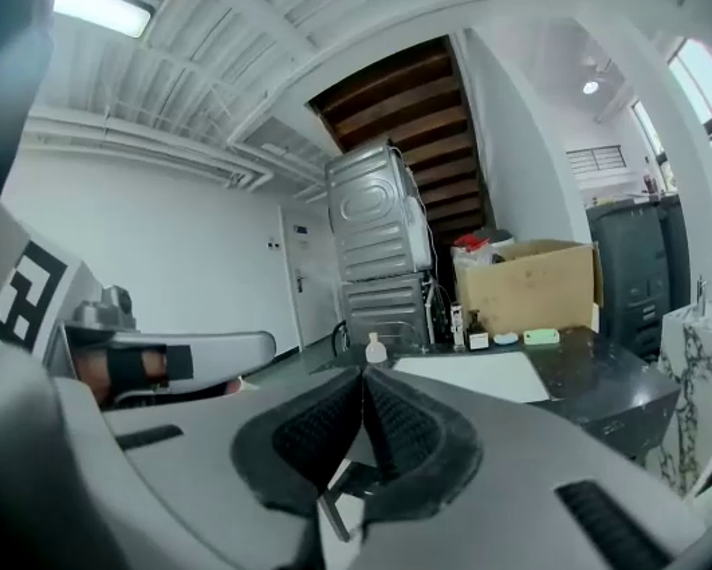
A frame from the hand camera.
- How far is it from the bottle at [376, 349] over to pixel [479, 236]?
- Around 1.23 m, point to point.
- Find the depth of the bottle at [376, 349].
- Maybe 0.74 m.
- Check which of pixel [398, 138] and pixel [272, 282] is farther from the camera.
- Pixel [272, 282] is the farther one.
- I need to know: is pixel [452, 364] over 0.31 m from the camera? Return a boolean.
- true
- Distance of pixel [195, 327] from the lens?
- Depth: 1.69 m.
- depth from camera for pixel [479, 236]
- About 1.37 m from the camera.
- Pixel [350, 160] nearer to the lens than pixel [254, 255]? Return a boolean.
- true
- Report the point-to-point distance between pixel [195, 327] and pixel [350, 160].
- About 2.04 m apart.
